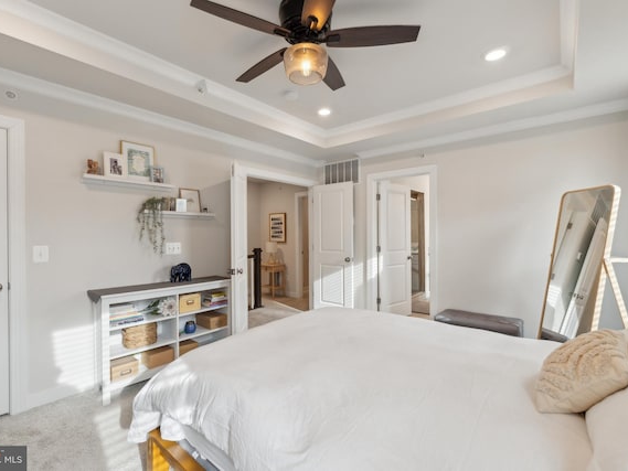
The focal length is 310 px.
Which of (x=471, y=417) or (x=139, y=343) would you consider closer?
(x=471, y=417)

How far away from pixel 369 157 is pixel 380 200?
0.63 meters

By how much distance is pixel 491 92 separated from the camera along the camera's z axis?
118 inches

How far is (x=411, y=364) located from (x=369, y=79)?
2415 mm

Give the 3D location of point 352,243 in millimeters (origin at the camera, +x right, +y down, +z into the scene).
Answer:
(535, 109, 4385)

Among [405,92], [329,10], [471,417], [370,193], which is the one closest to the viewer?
[471,417]

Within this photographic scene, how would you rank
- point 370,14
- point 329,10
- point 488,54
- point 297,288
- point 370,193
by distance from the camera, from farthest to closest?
point 297,288 > point 370,193 > point 488,54 > point 370,14 > point 329,10

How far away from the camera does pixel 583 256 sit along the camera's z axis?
100 inches

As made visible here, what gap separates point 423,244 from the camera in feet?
21.3

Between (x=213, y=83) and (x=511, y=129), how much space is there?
3.07 metres

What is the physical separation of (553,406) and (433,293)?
9.51ft

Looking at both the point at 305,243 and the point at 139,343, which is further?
the point at 305,243

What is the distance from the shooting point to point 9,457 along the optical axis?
1.74 meters

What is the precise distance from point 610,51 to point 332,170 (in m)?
3.24

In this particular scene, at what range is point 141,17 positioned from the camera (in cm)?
195

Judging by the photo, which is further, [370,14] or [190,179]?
[190,179]

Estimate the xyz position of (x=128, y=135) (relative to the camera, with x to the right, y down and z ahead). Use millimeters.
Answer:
(-1717, -928, 2817)

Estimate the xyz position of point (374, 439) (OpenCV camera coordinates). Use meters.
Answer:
(0.18, 0.61, 0.93)

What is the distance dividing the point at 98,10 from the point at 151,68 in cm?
55

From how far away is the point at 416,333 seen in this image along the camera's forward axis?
194 cm

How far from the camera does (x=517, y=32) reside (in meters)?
2.19

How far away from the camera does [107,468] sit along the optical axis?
5.56ft

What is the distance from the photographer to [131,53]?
2.29 metres
